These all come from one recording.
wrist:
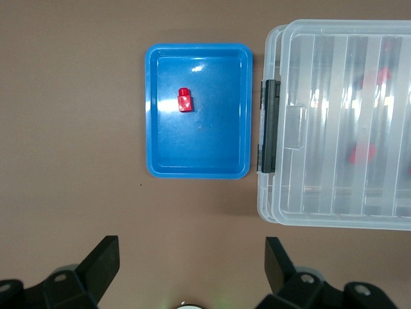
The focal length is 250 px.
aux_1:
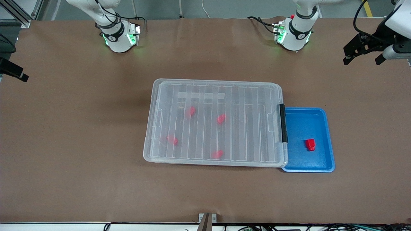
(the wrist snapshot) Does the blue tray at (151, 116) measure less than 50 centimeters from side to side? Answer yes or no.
yes
